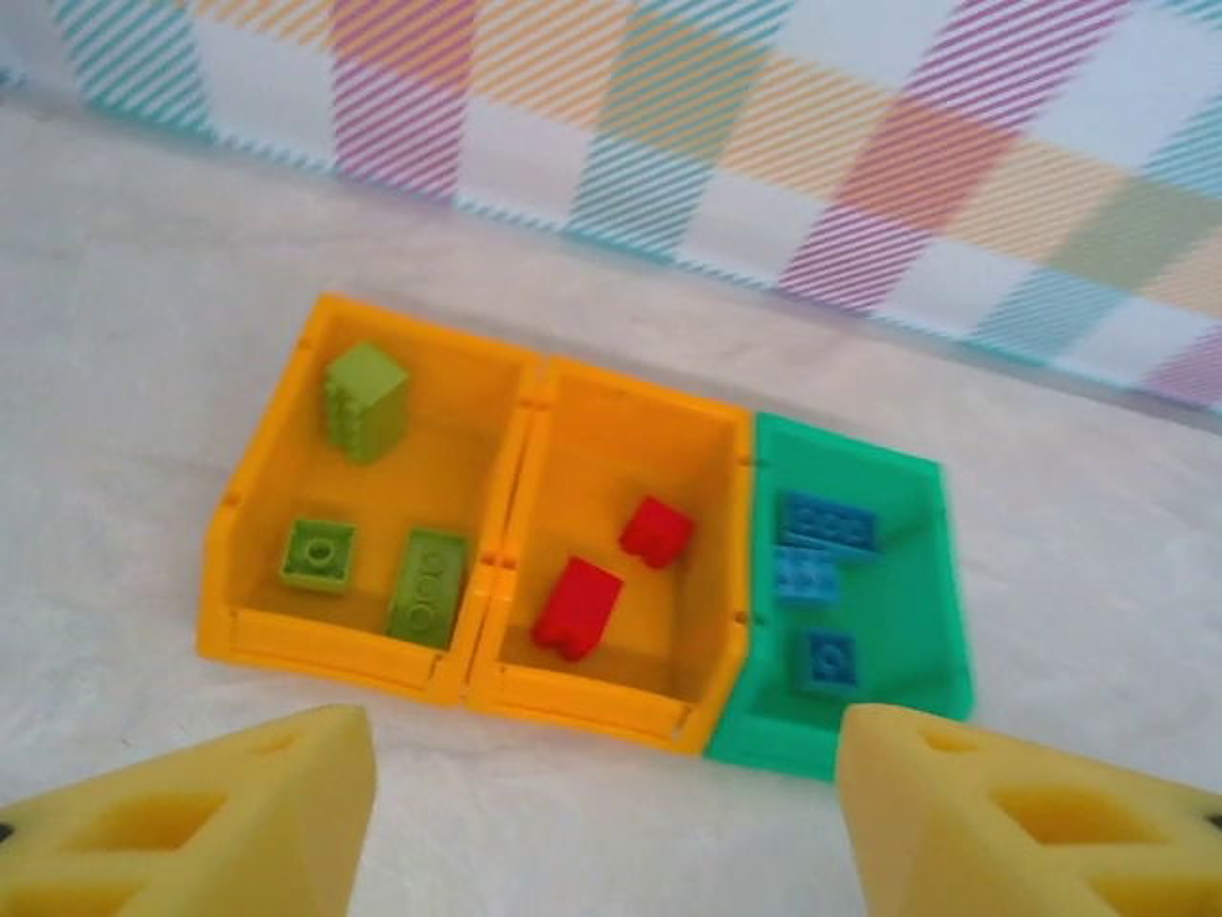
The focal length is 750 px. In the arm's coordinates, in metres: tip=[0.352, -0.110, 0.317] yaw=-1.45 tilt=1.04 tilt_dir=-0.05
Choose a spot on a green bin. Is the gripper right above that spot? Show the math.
Green bin: pixel (900, 631)
Spot straight below the gripper: (416, 876)
Offset right in the image ≈ 0.249 m
Offset up in the image ≈ 0.122 m
Image right, in the arm's axes = (cos(yaw), sin(yaw)) = (cos(-1.45), sin(-1.45)) = (0.121, -0.993)
Image up, in the arm's axes = (-sin(yaw), cos(yaw)) = (0.993, 0.121)
Move = offset right × image right + offset up × image up = 0.249 × (0.121, -0.993) + 0.122 × (0.993, 0.121) = (0.151, -0.232) m
New position = tip + move = (0.352, -0.110) + (0.151, -0.232) = (0.503, -0.342) m
Length of the move = √(0.151² + (-0.232)²) = 0.277 m
Lined up (within 0.02 m)? 0.277 ≥ 0.02, so no
